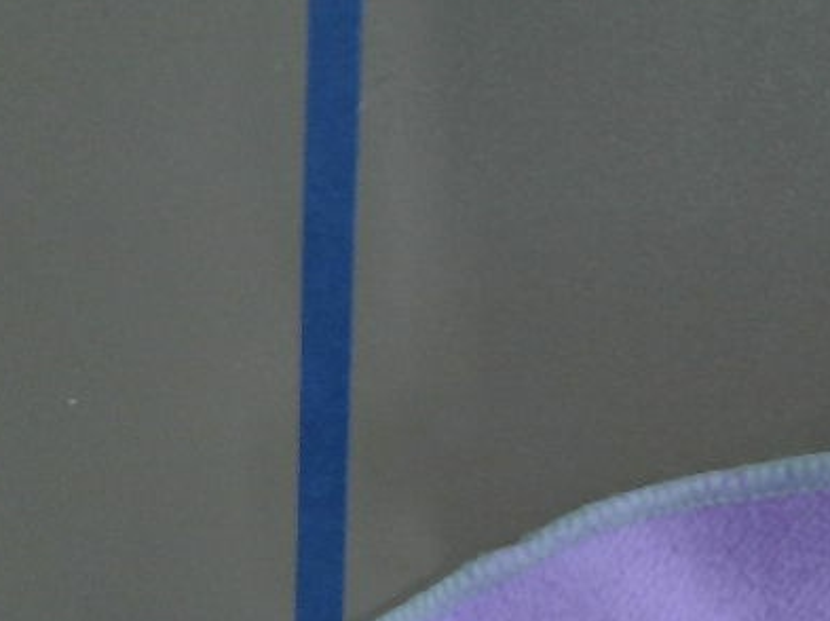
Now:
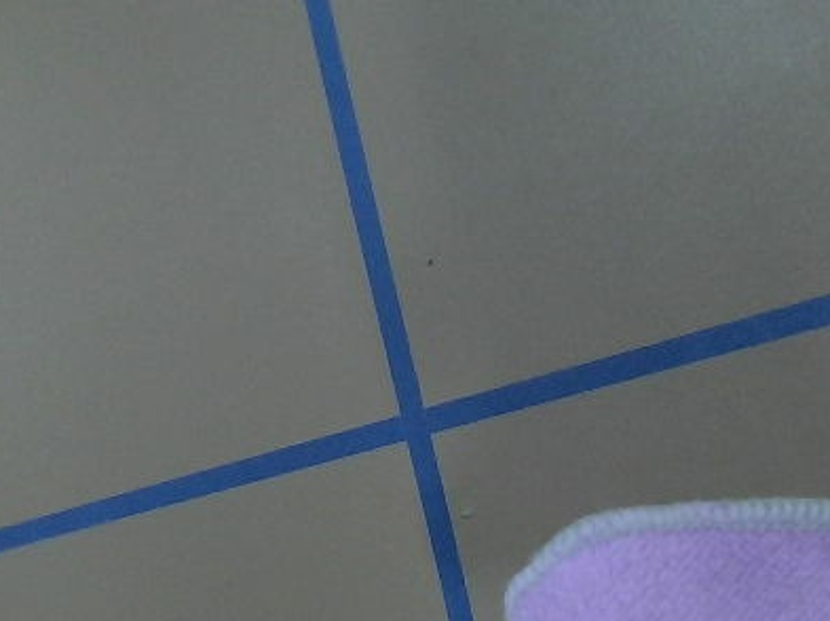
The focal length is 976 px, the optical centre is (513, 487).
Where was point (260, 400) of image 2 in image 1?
out of view
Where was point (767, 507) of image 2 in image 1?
moved
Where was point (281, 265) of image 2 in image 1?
out of view
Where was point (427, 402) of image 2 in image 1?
out of view
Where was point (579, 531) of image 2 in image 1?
moved
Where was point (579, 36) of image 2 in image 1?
out of view
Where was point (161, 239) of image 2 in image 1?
out of view
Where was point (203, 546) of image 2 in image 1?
out of view
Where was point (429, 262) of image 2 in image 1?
out of view
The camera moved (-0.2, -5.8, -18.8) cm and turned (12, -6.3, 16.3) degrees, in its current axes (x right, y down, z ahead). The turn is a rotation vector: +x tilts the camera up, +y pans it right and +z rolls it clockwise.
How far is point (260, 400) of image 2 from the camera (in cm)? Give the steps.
Same point in image 1: out of view, so can't triangulate
Depth ≈ 39.2 cm
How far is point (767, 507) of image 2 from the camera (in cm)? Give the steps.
Same point in image 1: it moved, so can't triangulate
Depth ≈ 18.6 cm
